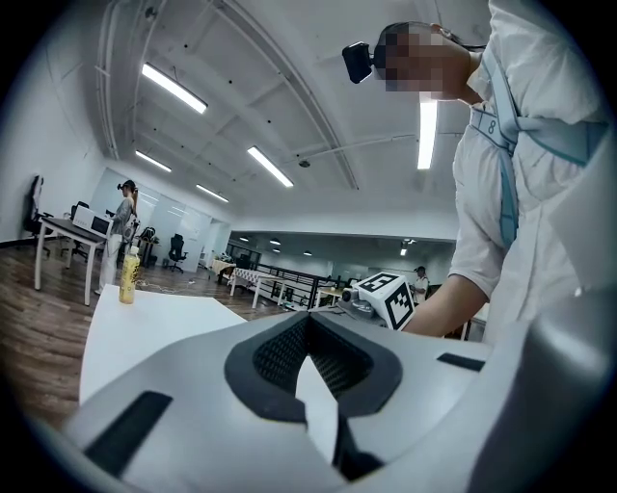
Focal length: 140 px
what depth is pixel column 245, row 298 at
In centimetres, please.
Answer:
Approx. 323.2 cm.
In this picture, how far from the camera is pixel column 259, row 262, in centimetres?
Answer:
Approx. 529.5 cm.
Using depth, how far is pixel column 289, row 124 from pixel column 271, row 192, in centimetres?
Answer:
Approx. 265.3 cm.
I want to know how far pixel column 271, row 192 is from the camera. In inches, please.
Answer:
Approx. 178.4 in.
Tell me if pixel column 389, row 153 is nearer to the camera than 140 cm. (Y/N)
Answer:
N.
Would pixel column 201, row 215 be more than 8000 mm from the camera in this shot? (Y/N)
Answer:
N.
